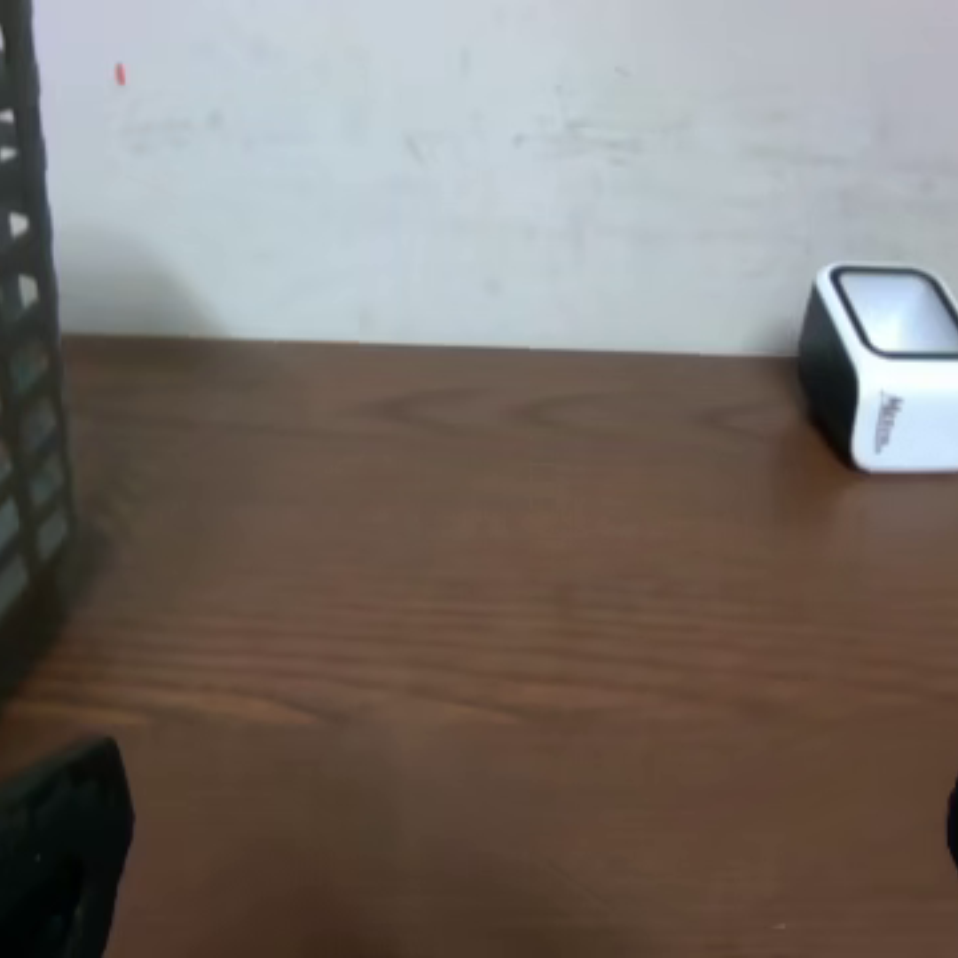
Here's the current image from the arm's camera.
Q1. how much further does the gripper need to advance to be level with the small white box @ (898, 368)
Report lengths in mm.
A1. 387

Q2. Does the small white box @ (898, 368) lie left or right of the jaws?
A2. right

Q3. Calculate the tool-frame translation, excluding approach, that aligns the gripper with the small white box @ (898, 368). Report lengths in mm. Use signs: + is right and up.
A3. 200, -82

